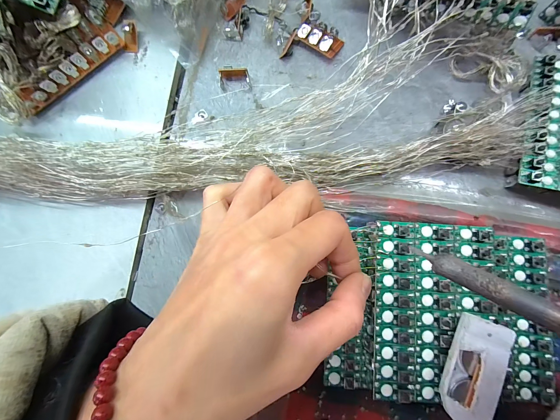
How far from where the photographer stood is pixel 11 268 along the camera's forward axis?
0.179 meters

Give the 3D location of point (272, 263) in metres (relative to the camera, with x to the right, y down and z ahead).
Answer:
(-0.003, 0.019, 0.087)

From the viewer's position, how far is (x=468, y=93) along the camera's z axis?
0.605 ft

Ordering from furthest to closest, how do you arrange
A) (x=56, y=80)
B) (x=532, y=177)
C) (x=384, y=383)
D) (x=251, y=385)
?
(x=56, y=80) → (x=532, y=177) → (x=384, y=383) → (x=251, y=385)

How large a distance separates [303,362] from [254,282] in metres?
0.040

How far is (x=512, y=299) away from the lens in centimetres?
7.5

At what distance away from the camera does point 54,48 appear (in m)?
0.173

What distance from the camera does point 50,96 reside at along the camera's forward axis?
183 mm

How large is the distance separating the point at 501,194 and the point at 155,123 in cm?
25.7

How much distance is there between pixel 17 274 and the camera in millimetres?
178

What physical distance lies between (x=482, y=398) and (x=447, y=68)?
21.0 cm

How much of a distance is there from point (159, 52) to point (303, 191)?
0.170m

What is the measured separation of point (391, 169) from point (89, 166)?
0.195 meters

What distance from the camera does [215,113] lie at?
0.189 metres

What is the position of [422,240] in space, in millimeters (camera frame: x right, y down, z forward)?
(81, 18, 140)

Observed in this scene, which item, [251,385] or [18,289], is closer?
[251,385]

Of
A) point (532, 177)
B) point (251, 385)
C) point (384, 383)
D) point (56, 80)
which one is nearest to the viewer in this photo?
point (251, 385)

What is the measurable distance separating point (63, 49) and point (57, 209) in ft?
0.378

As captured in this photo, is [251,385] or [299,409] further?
[299,409]

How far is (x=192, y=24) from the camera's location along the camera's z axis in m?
0.187

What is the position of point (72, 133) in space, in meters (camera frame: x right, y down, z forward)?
(-0.158, -0.058, 0.187)

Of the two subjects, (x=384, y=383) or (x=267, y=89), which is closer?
(x=384, y=383)

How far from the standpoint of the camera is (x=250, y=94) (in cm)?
19.1
